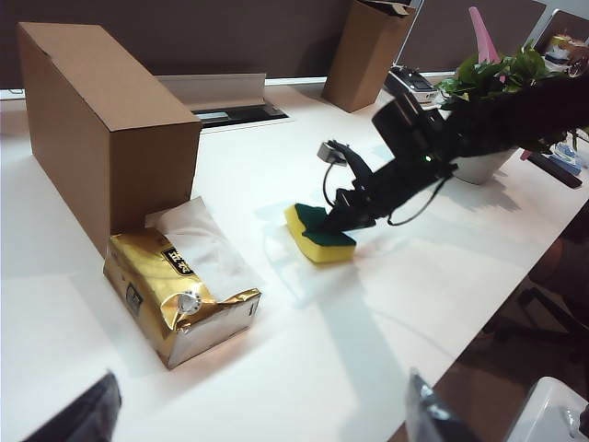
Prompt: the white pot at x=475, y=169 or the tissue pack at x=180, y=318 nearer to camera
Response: The tissue pack.

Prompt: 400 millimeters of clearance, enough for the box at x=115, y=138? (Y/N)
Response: Y.

